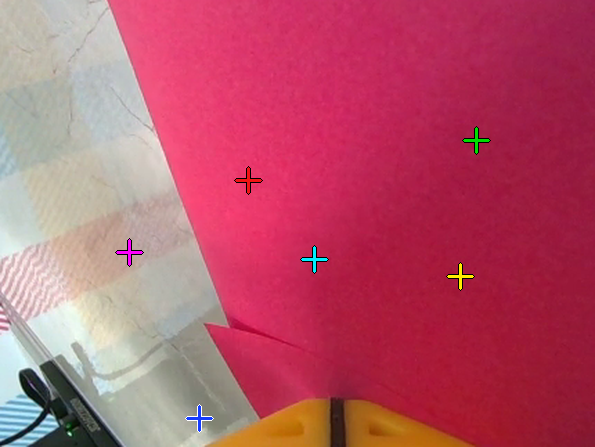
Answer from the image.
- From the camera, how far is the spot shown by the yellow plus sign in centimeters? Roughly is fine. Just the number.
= 6
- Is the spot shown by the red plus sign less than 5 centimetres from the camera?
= No
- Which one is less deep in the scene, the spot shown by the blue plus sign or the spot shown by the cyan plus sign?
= spot shown by the cyan plus sign
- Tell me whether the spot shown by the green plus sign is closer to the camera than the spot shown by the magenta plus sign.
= Yes
